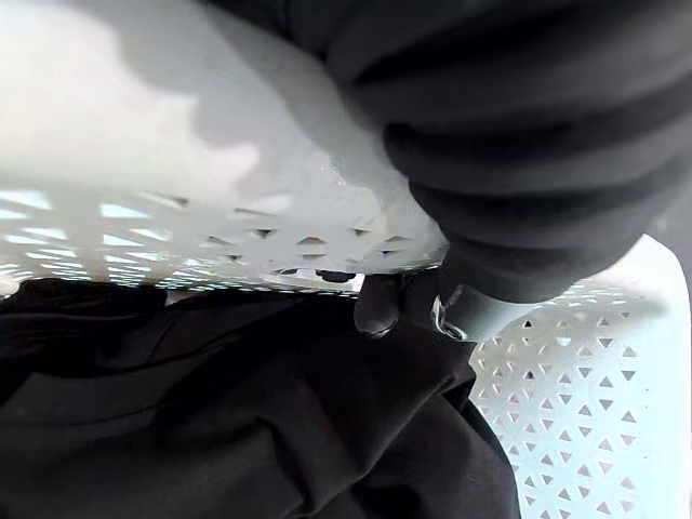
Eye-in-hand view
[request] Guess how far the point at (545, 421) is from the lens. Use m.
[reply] Around 0.198 m.
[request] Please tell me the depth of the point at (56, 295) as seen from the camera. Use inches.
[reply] Around 5.8 in.
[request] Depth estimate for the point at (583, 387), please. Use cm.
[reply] Around 18.7 cm.
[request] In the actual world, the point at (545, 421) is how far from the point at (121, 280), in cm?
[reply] Around 24.1 cm.
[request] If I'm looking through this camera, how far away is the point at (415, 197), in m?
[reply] Around 0.068 m.
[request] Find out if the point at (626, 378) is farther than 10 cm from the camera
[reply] Yes.
